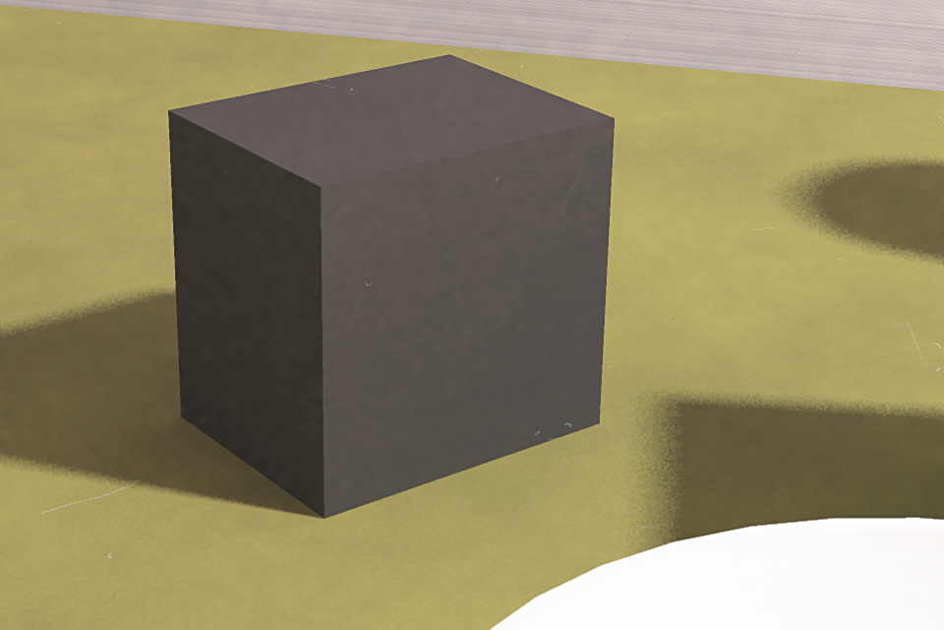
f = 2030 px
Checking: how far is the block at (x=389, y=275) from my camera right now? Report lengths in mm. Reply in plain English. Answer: That's 363 millimeters.
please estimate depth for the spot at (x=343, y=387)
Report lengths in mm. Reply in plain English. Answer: 365 millimeters.
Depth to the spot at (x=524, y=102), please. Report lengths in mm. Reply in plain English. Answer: Its depth is about 392 millimeters.
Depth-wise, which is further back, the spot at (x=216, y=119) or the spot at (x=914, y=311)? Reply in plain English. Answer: The spot at (x=914, y=311) lies farther out.
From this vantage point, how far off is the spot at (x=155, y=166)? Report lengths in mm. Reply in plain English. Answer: It's roughly 547 millimeters from the lens.
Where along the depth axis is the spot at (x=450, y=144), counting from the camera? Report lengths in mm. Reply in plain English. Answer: Its depth is about 369 millimeters.
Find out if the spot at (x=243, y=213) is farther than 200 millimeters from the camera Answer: yes
